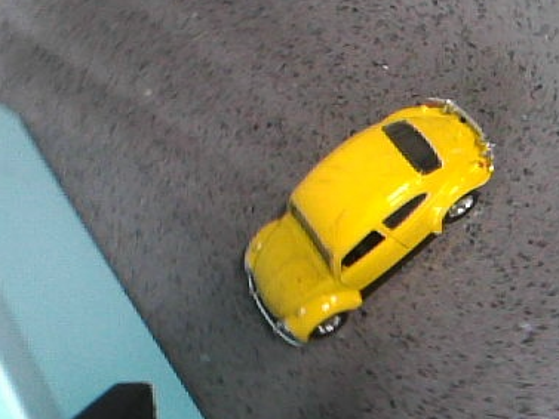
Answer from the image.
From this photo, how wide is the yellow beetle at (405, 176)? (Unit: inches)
I'd say 1.8in.
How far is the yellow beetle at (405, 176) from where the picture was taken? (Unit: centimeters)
Looks like 25.8cm.
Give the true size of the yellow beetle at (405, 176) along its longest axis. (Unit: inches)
About 4.4in.
